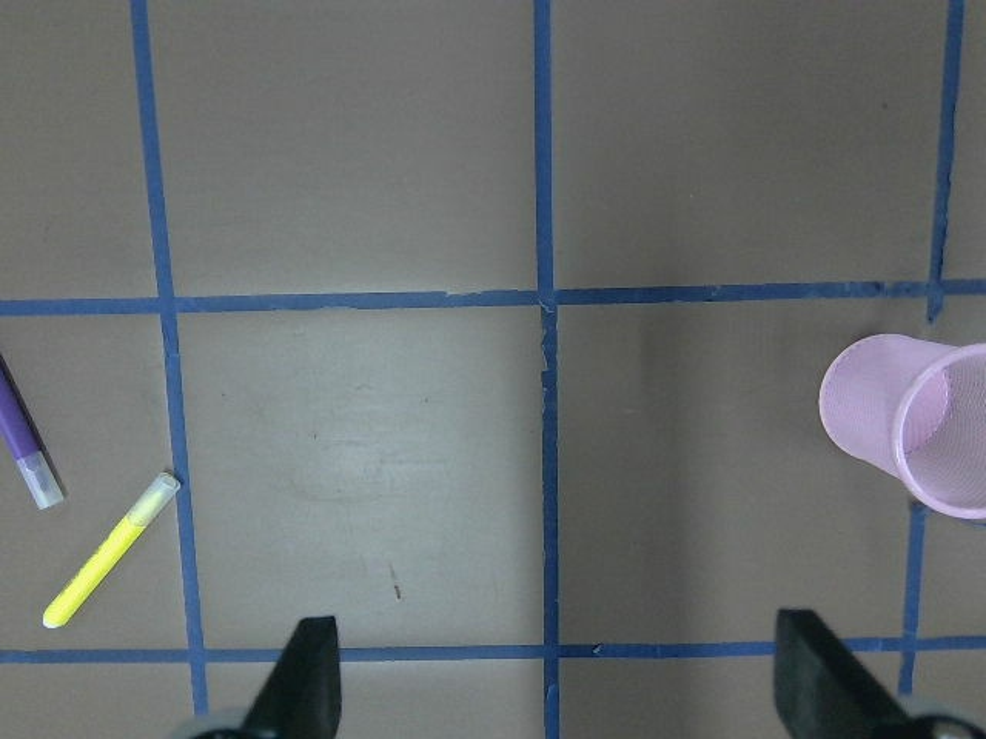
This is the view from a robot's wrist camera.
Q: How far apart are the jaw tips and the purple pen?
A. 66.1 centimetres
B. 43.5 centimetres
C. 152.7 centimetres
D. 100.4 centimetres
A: B
